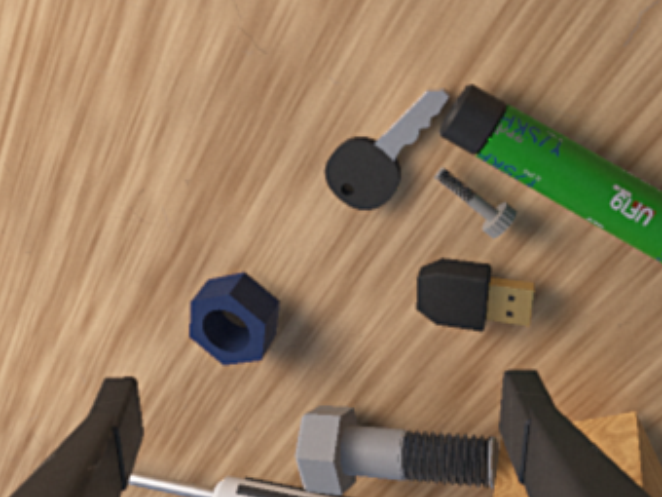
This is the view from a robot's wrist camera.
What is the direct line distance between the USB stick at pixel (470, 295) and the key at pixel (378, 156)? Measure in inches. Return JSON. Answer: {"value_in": 2}
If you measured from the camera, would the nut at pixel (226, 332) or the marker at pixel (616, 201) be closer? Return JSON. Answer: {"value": "marker"}
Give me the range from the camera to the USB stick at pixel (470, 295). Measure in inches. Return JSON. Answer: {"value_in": 8}
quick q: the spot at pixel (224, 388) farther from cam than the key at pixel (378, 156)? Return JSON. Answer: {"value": true}
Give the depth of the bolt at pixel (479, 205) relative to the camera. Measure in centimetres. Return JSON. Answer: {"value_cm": 19}
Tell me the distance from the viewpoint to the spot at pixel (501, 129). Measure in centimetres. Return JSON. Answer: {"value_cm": 17}
